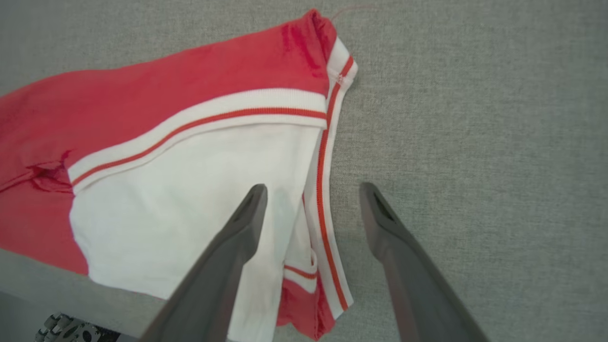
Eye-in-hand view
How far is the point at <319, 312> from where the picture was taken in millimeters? 142 mm or so.
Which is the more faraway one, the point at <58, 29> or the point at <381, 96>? Probably the point at <58, 29>.
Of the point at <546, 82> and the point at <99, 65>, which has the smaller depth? The point at <546, 82>, it seems.
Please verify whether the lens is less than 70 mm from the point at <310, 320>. no
